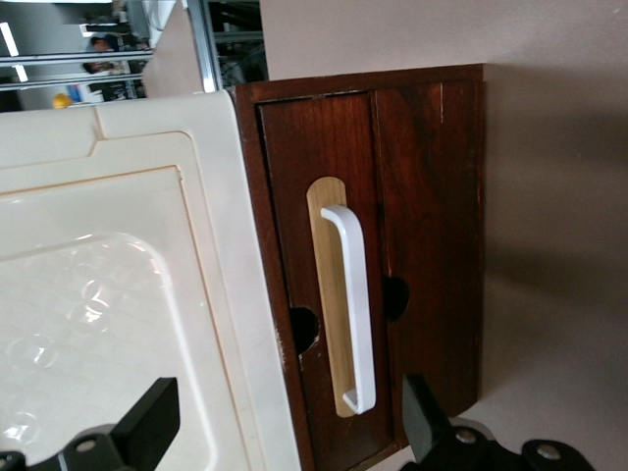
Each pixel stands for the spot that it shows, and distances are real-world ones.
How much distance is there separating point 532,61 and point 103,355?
346mm

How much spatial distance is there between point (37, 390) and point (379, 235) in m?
0.239

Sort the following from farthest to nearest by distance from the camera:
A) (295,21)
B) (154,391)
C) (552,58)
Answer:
(295,21)
(552,58)
(154,391)

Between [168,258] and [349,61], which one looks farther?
[349,61]

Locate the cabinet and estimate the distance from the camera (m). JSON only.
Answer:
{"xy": [432, 216], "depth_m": 0.308}

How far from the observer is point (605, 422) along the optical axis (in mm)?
289

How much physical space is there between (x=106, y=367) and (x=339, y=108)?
0.221 meters

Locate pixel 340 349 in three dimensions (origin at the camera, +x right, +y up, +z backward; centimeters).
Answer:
(1.9, -8.7, -30.3)

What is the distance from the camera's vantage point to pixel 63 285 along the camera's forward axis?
0.212 metres

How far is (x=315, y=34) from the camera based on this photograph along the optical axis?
51.4 centimetres

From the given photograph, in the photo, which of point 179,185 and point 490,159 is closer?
point 179,185

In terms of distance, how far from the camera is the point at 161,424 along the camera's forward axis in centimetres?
12.9

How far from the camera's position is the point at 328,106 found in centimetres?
24.8

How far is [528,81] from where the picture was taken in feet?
0.893

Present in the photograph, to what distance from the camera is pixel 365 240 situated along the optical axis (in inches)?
11.23

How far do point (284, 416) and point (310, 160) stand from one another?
202mm

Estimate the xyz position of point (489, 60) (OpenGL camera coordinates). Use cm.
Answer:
(13.4, 14.1, -29.5)

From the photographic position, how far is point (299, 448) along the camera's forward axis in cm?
31.9
